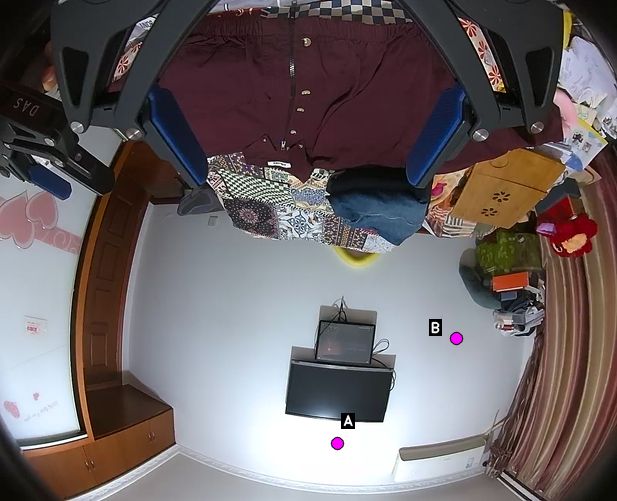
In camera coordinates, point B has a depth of 4.9ft.
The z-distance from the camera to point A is 4.5ft.
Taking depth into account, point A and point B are 4.0ft apart.
